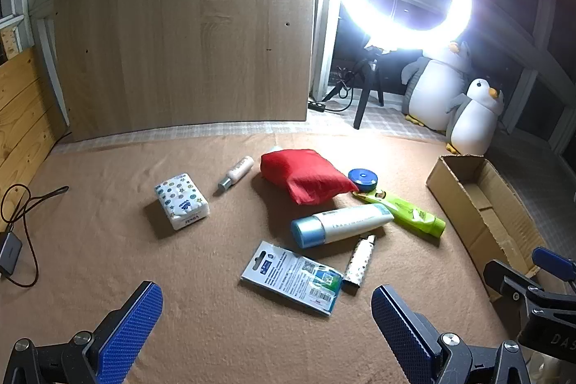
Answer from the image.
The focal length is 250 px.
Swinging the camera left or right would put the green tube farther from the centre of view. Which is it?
Left.
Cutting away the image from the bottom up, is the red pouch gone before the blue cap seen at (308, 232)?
No.
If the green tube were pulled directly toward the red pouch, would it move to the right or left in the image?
Left.
